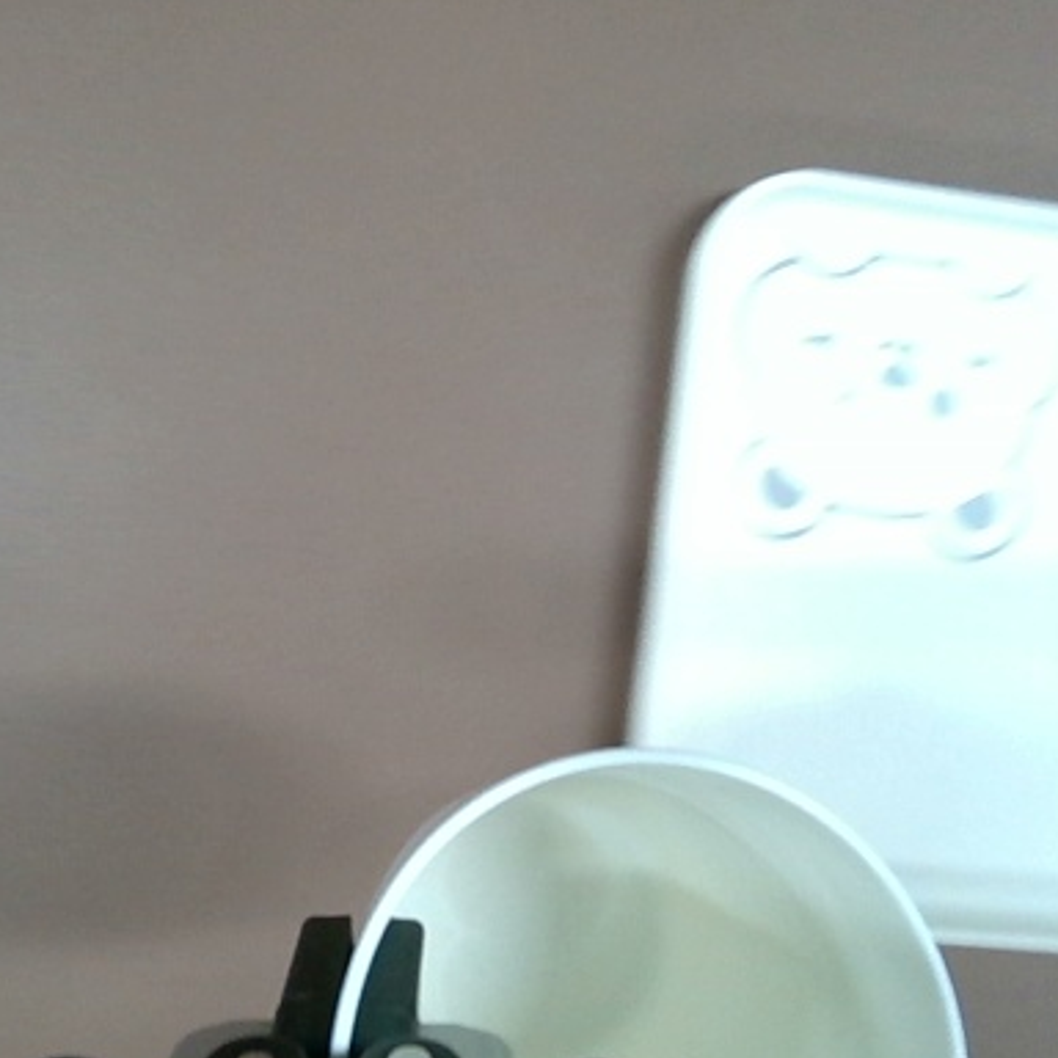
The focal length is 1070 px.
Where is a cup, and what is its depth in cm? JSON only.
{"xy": [657, 913], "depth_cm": 19.6}
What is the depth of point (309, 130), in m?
0.301
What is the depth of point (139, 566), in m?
0.307
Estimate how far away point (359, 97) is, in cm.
30.2
